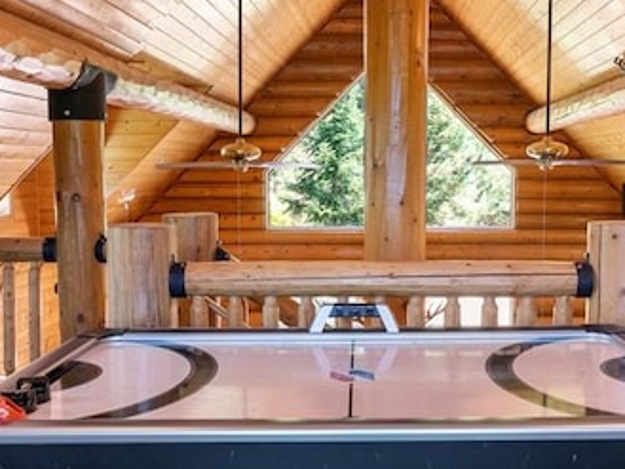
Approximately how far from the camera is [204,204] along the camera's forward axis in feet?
31.3

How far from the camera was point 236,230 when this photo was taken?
9564mm

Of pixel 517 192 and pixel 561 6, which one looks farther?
pixel 517 192

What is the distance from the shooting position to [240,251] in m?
9.57

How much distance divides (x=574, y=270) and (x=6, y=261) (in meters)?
2.68

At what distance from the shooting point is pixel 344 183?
953 cm

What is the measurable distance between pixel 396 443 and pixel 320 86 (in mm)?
7975

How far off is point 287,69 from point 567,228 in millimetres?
3681

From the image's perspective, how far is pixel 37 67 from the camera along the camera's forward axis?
11.3 ft

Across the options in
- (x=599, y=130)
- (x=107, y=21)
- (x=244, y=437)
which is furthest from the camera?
(x=599, y=130)

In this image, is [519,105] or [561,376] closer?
[561,376]

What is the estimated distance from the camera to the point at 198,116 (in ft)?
21.6

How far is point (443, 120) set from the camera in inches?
365

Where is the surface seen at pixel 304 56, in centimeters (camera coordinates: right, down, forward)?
(-7, -195, 902)

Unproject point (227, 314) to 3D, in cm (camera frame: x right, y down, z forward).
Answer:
(-35, 33, 336)

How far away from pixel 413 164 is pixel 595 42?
263cm

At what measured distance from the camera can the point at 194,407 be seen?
1618 millimetres

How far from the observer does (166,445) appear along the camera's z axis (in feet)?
4.72

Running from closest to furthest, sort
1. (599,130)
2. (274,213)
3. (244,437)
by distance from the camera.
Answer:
(244,437)
(599,130)
(274,213)

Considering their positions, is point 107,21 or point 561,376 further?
point 107,21

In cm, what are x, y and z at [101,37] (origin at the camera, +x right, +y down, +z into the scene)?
(-114, -107, 457)

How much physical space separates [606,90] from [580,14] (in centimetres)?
68

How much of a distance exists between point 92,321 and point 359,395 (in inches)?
97.4
